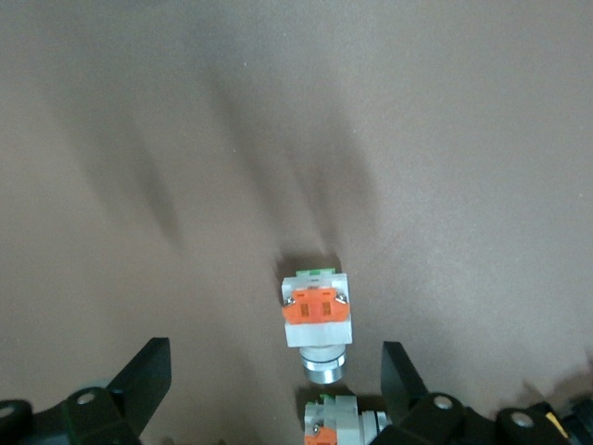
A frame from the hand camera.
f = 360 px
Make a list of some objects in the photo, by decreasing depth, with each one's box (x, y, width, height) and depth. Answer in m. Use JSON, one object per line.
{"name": "white and orange push button switch", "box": [304, 395, 86, 50], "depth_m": 0.221}
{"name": "white and orange push button switch", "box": [282, 269, 70, 115], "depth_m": 0.193}

